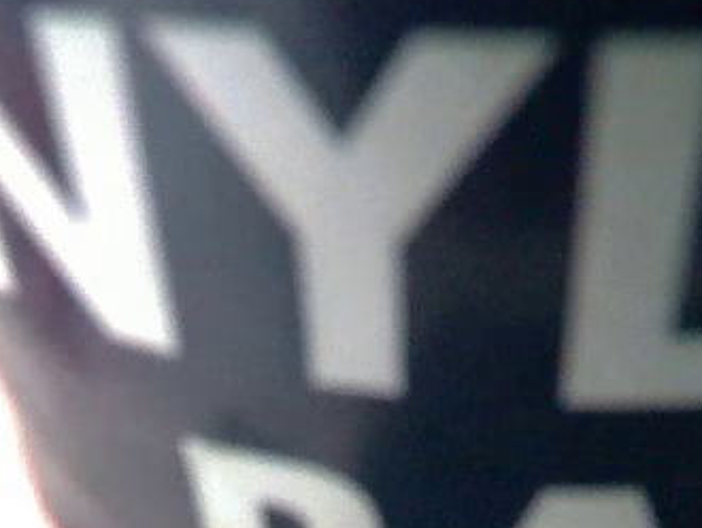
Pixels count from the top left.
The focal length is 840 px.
Operator: Along the viewing direction, how far away is the spot at x=271, y=30 in millimeters?
Robot: 36 millimetres
Operator: Next, the distance between the spot at x=352, y=407 and the spot at x=509, y=77. Measure in millimeters.
Robot: 18 millimetres
Operator: What depth would a depth sensor at the camera report for the spot at x=352, y=407 in millimeters?
Robot: 43 millimetres
Operator: The spot at x=41, y=64 is less than 20 millimetres from camera, true? Yes or no?
Robot: no
Operator: Give an estimate of the distance between the spot at x=479, y=35 and the spot at x=41, y=64. Measure in millimeters.
Robot: 21 millimetres
Operator: What is the Euclidean distance between the spot at x=371, y=226 and the spot at x=271, y=30 in millimeters?
Robot: 10 millimetres
